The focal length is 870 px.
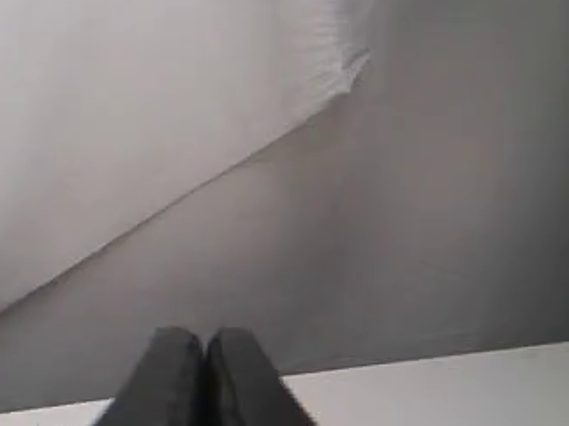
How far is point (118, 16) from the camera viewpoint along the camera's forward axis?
85.8 cm

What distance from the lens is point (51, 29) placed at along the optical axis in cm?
85.8

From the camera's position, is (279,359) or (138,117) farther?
(279,359)

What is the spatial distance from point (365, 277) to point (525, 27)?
11.96 inches

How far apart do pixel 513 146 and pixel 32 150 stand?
49.8 cm

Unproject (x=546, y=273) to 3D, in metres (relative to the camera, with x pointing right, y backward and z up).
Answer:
(0.272, -0.950, -0.063)

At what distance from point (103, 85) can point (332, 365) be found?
409 mm

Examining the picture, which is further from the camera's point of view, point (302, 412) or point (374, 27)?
point (374, 27)

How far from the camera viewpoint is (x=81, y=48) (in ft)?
2.85

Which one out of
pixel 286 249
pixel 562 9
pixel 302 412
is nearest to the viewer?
pixel 302 412

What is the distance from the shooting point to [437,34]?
2.856 ft

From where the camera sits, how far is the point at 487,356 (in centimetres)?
75.0

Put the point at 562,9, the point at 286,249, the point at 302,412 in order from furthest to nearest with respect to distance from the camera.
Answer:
the point at 286,249 → the point at 562,9 → the point at 302,412

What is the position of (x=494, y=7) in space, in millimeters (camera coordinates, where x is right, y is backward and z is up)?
(199, -861, 198)

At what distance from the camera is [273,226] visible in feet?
3.12

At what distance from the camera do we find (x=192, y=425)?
0.303ft

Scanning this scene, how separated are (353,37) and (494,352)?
0.33 meters

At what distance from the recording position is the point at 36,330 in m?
1.00

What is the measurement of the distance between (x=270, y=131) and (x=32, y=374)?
41.8cm

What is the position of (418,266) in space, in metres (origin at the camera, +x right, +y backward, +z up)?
(0.142, -0.957, -0.057)

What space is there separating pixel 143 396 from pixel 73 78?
0.83 m

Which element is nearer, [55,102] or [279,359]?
[55,102]

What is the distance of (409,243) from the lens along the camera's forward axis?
3.110 feet
